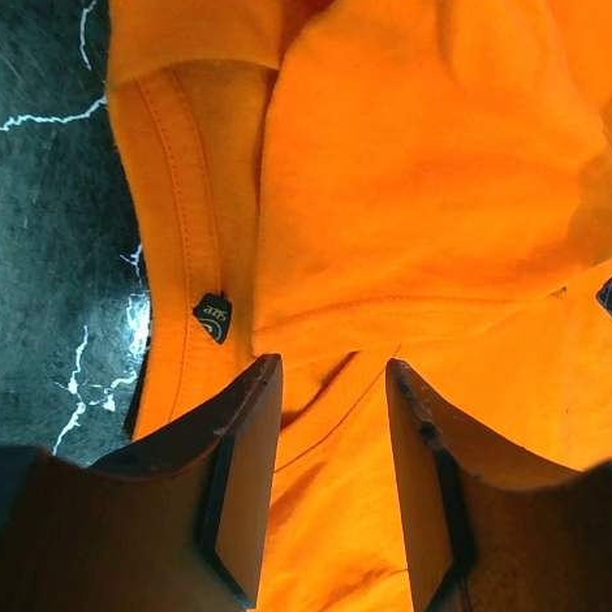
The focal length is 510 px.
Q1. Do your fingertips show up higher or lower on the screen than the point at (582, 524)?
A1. Higher.

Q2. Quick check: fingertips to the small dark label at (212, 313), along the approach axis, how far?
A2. Approximately 0.022 m.

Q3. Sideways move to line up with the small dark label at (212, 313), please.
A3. Left 0.039 m.

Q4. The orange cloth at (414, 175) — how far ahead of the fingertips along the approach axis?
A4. Approximately 0.064 m.

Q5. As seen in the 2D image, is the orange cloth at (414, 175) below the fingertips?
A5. No.

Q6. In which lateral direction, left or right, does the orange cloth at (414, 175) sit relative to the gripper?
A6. Right.

